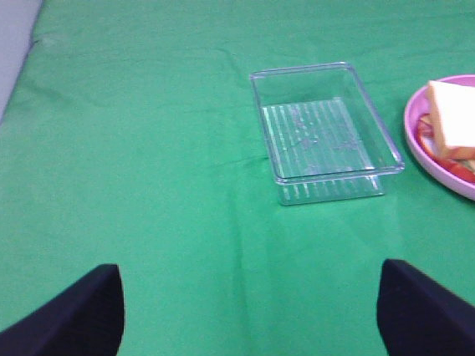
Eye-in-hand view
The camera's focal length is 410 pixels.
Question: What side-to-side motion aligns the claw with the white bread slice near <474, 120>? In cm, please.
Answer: 24.8 cm right.

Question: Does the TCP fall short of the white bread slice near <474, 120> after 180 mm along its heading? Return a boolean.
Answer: True

